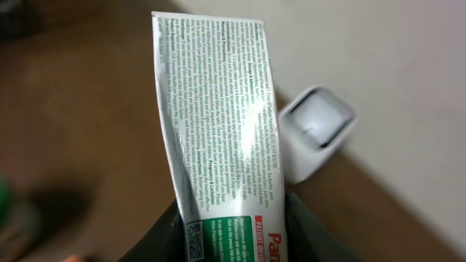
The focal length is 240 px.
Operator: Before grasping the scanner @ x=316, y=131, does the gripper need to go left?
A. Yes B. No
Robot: B. No
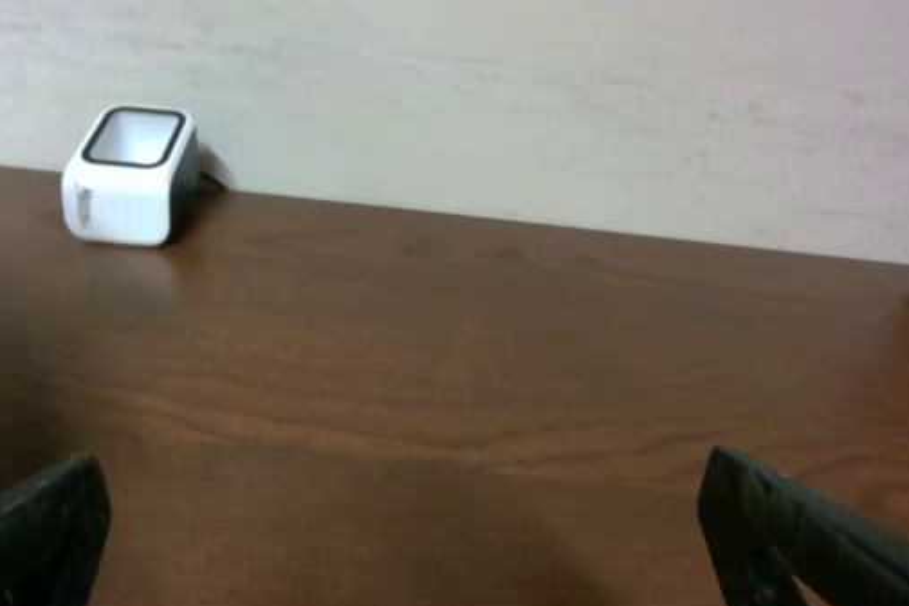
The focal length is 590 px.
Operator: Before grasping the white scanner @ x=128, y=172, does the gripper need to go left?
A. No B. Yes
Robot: B. Yes
